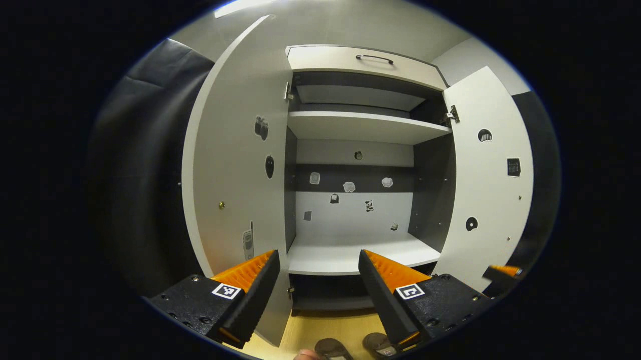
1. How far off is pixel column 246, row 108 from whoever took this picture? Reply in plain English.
Measured from the camera, pixel column 246, row 108 is 14.7 cm away.
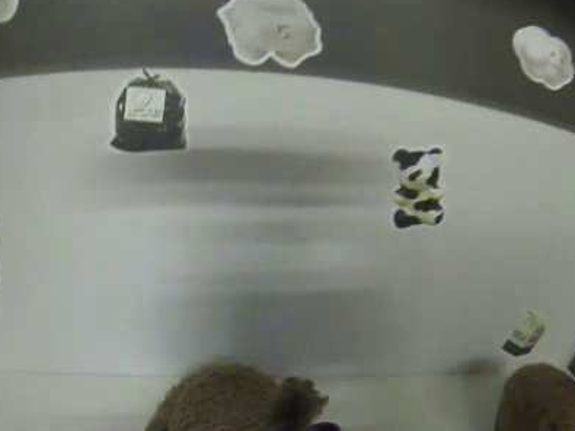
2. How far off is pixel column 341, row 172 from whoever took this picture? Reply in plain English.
Measured from the camera, pixel column 341, row 172 is 23.5 cm away.
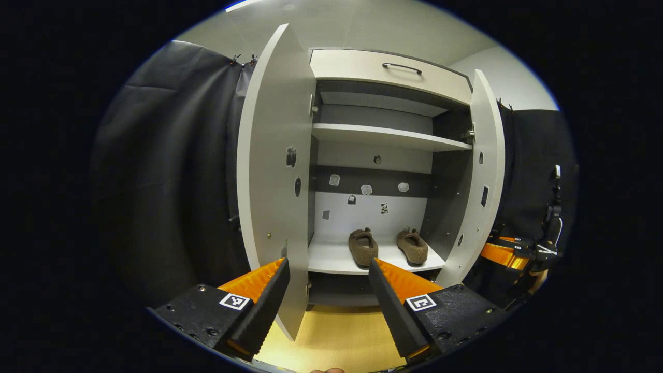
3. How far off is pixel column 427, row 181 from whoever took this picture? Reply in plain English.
Measured from the camera, pixel column 427, row 181 is 63.4 cm away.
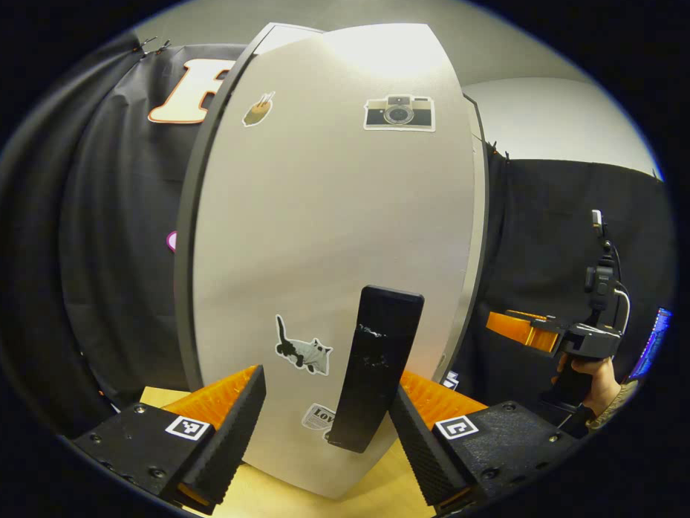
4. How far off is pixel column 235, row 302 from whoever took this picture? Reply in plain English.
Measured from the camera, pixel column 235, row 302 is 17.0 cm away.
